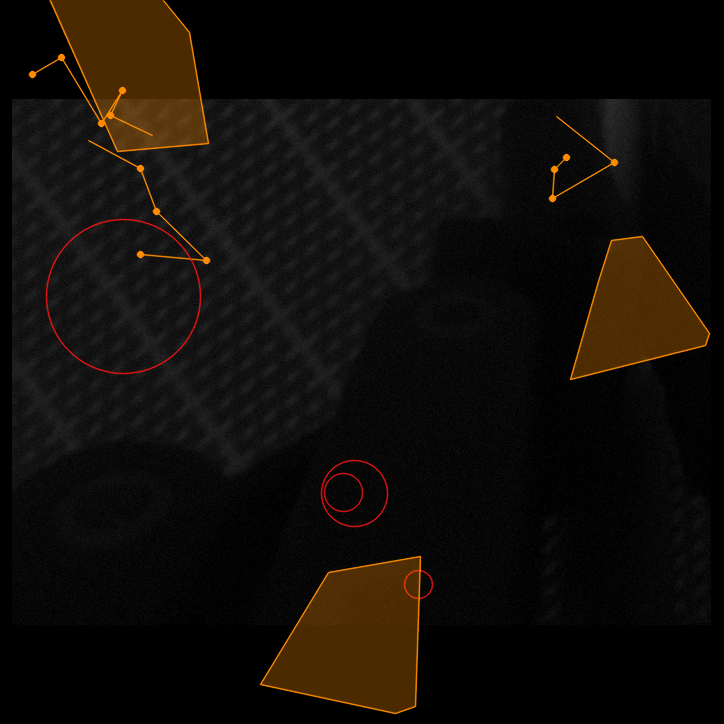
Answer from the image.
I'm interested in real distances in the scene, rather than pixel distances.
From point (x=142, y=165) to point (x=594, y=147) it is 4.8 cm.
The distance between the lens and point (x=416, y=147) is 10.5 cm.
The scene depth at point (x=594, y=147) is 8.7 cm.
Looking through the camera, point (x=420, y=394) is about 6.9 cm away.
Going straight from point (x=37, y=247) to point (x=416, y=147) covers 4.0 cm.
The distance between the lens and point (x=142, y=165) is 10.8 cm.
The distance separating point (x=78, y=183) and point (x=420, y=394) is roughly 5.6 cm.
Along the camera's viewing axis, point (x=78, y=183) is 10.9 cm out.
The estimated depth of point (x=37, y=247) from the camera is 11.0 cm.
